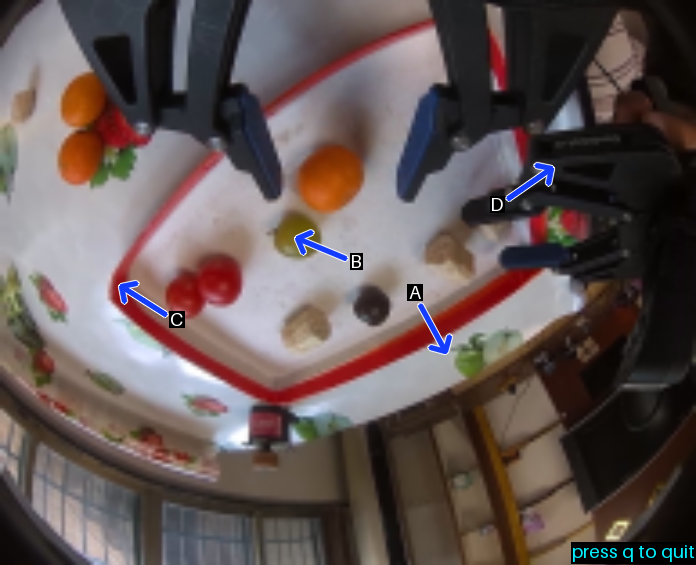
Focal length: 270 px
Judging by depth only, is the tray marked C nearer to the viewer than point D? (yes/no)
No.

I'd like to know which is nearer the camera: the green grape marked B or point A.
green grape marked B

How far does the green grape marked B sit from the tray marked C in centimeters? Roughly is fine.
15

